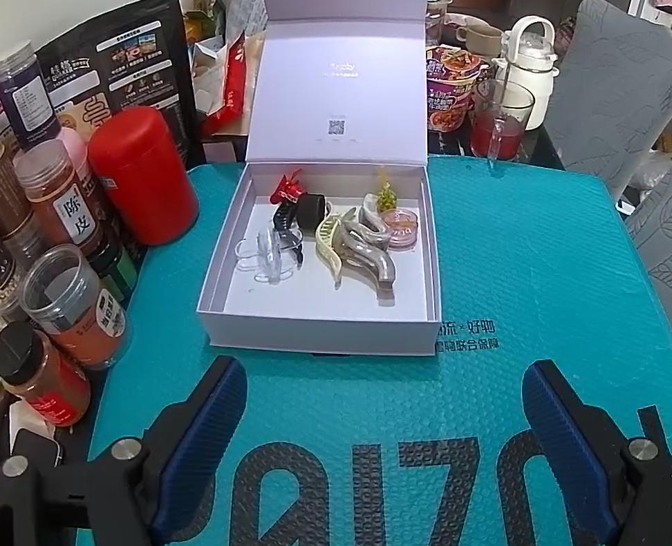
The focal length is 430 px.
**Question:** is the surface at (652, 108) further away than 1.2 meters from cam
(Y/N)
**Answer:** N

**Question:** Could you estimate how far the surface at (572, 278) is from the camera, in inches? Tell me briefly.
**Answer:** Seen from the camera, the surface at (572, 278) lies at a depth of 17.2 inches.

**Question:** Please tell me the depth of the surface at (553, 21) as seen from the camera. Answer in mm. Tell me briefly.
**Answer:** The camera is separated from the surface at (553, 21) by 2524 millimeters.

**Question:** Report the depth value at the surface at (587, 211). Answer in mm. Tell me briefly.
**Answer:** In this image, the depth of the surface at (587, 211) is roughly 493 millimeters.

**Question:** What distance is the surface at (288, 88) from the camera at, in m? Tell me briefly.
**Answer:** In camera coordinates, the surface at (288, 88) has a depth of 0.507 meters.

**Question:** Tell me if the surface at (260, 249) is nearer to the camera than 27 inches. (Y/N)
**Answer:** Y

